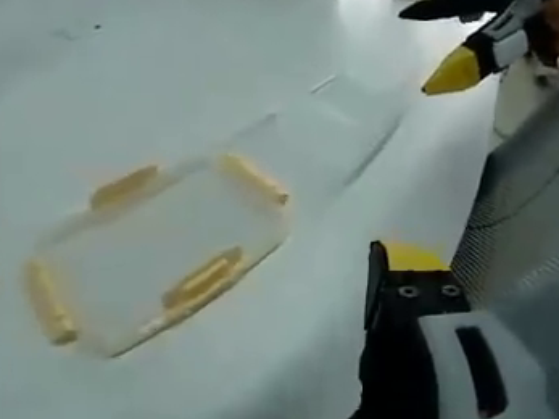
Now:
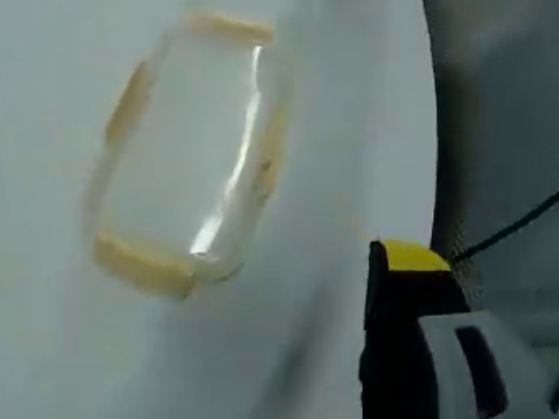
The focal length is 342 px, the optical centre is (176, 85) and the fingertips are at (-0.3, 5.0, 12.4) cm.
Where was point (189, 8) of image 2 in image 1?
[225, 149]
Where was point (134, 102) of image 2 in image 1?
[136, 192]
